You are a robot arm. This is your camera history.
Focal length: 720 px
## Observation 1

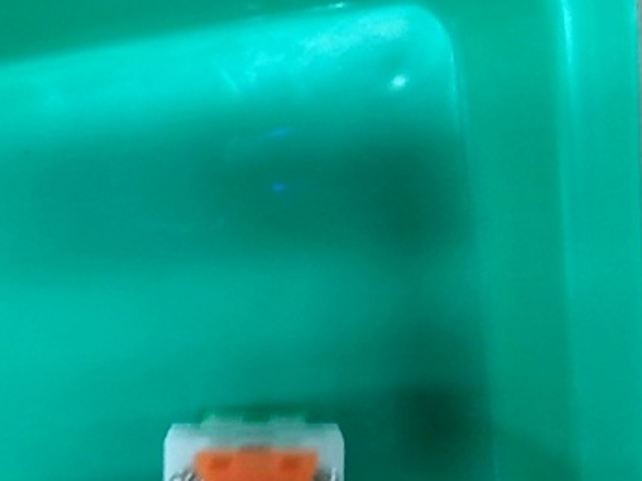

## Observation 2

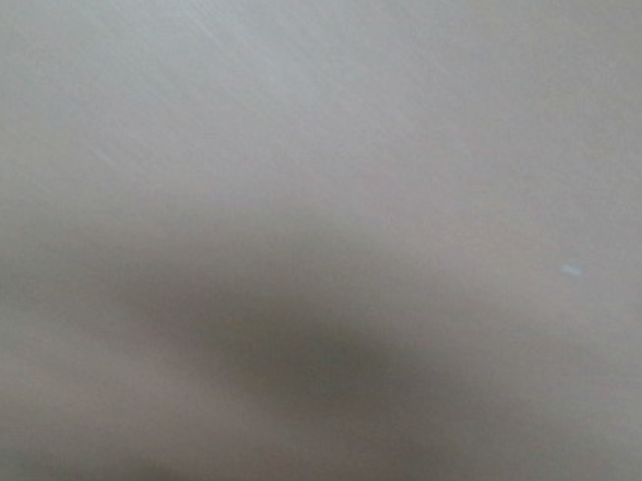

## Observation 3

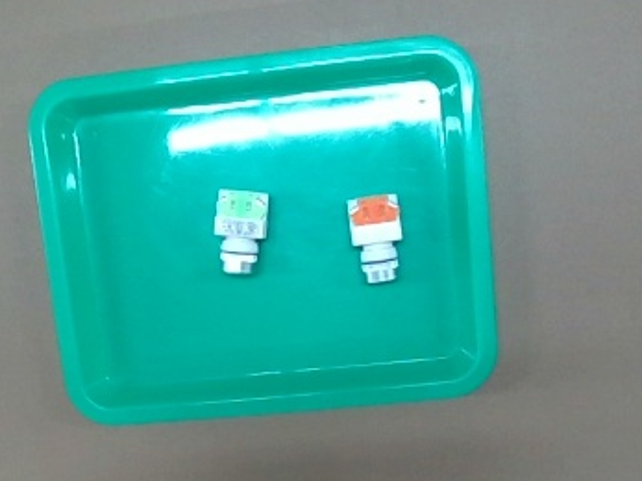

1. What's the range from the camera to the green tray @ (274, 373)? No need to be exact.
roughly 562 mm
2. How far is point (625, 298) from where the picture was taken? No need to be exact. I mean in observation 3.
roughly 553 mm
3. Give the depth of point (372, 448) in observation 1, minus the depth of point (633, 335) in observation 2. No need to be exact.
-85 mm
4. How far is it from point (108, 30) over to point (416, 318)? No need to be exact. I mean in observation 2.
roughly 135 mm
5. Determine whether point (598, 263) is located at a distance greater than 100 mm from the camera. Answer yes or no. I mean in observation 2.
yes
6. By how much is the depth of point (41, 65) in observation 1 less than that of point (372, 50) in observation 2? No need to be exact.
82 mm
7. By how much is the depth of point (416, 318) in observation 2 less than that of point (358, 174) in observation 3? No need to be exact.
311 mm
